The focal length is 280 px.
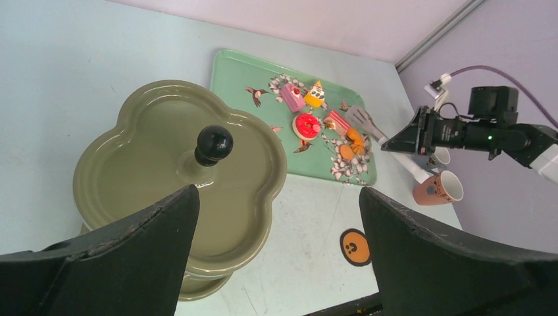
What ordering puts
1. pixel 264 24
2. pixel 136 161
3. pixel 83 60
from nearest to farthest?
pixel 136 161, pixel 83 60, pixel 264 24

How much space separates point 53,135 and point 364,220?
1.762ft

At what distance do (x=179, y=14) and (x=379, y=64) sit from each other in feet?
2.212

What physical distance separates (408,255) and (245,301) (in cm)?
46.7

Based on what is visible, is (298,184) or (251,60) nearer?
(298,184)

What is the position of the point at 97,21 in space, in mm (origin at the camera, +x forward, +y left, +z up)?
(586, 385, 287)

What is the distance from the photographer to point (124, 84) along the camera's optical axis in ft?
1.823

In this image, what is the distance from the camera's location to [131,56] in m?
0.588

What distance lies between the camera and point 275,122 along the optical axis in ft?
2.233

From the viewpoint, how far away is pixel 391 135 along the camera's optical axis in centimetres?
86.3

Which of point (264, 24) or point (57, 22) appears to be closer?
point (57, 22)

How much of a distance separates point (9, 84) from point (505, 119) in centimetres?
85.4

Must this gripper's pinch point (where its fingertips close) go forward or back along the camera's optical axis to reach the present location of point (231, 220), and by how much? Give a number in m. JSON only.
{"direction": "forward", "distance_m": 0.130}

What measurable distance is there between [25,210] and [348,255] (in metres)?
0.581

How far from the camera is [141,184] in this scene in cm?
25.5

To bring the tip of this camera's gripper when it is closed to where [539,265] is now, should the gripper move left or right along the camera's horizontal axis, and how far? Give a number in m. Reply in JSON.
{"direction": "right", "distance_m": 0.046}

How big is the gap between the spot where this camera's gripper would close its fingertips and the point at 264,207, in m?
0.152

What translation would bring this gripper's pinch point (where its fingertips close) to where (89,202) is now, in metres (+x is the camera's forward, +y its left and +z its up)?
(0.073, 0.149, -0.017)

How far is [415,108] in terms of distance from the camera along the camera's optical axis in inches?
39.94

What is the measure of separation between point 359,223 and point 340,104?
1.121ft

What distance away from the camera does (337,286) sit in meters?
0.582

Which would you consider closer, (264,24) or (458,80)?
(264,24)

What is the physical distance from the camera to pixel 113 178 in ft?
0.808

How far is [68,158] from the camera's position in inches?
18.20

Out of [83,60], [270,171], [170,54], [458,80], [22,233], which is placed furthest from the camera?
[458,80]

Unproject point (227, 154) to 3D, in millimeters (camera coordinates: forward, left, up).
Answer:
(234, 44, 4)

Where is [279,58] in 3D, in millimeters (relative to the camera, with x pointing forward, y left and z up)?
(783, 5, 276)
